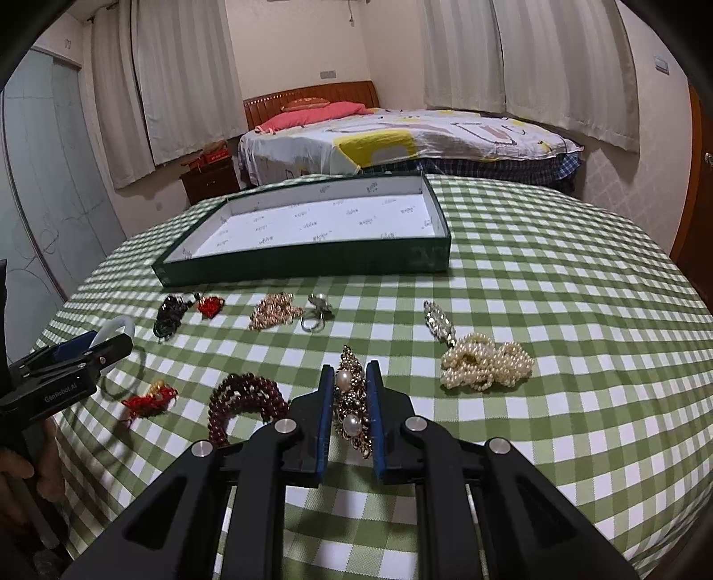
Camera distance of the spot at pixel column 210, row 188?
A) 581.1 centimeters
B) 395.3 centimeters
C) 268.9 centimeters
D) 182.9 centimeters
D)
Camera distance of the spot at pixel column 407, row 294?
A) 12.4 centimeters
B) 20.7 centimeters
B)
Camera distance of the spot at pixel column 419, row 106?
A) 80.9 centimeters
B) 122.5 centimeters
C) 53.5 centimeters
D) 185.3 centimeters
D)
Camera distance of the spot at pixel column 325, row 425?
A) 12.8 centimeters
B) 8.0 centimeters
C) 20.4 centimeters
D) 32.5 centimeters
B)
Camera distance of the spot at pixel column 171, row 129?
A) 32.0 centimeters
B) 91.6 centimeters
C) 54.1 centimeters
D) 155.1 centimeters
D)
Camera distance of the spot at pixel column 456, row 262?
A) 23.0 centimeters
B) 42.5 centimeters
A)
